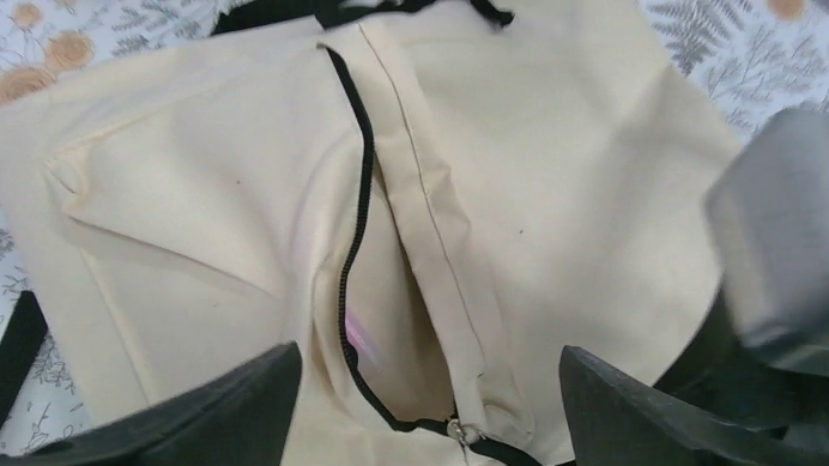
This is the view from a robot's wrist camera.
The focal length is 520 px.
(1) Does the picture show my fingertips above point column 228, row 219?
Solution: no
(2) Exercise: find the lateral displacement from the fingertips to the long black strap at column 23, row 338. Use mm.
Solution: 250mm to the left
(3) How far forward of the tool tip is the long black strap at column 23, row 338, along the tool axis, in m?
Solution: 0.099m
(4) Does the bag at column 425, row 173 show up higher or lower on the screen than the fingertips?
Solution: higher
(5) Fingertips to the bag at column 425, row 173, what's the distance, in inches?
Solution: 5.6in
